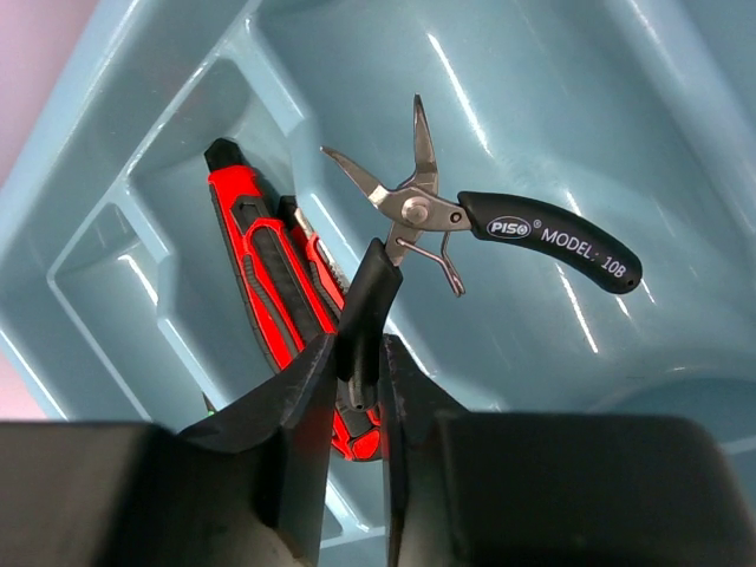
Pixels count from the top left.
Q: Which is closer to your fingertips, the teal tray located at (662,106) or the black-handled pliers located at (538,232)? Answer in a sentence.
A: Relative to the fingertips, the closer of the teal tray located at (662,106) and the black-handled pliers located at (538,232) is the black-handled pliers.
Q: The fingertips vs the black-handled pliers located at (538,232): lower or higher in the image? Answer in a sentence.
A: The fingertips are lower in the image.
